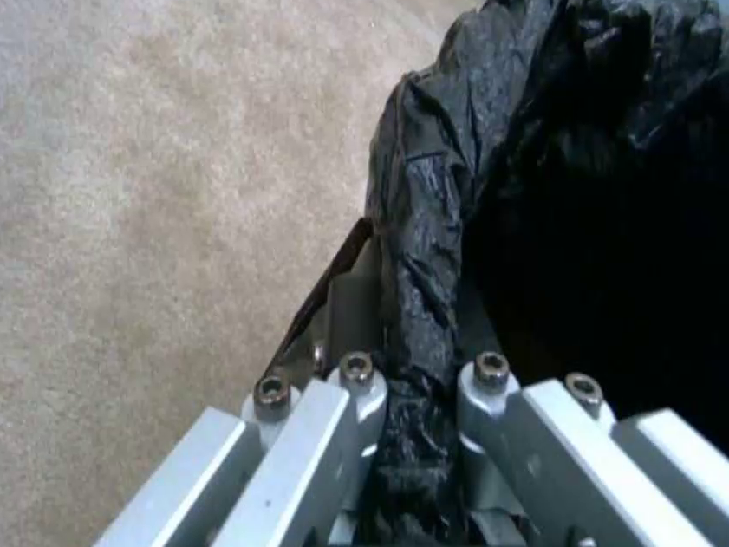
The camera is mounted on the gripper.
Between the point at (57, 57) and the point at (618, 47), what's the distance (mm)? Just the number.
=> 501
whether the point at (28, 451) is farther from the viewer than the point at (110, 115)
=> no
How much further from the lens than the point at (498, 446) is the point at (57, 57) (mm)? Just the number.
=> 341
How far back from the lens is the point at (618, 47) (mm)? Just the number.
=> 155
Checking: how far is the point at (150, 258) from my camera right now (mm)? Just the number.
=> 403
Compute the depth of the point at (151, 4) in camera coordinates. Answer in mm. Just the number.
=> 525
